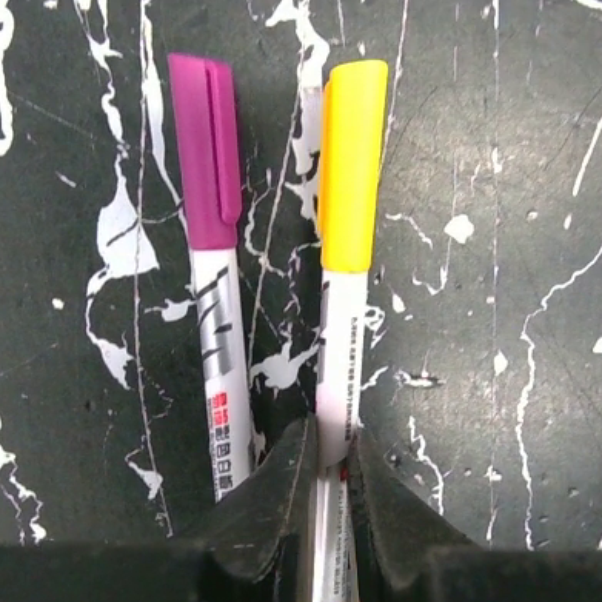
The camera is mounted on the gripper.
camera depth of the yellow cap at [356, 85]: 116 millimeters
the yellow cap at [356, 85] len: 41 millimeters
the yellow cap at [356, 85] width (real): 12 millimeters
